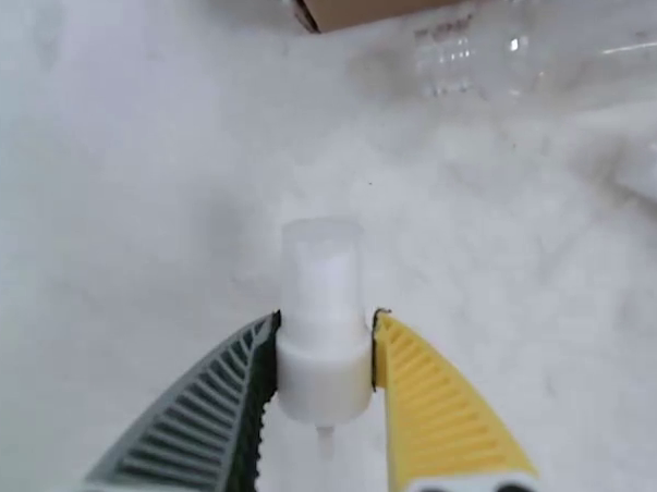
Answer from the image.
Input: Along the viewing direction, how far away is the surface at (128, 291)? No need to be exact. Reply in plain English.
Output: Somewhere near 0.22 m.
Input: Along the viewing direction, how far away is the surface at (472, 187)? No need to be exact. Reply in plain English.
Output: Somewhere near 0.18 m.
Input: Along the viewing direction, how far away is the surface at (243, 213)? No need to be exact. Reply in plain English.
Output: Somewhere near 0.20 m.
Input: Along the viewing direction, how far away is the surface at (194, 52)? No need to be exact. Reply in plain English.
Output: Somewhere near 0.21 m.
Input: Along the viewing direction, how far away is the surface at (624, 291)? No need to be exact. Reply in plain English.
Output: Somewhere near 0.17 m.
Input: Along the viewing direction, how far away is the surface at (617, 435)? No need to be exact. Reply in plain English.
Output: Somewhere near 0.17 m.
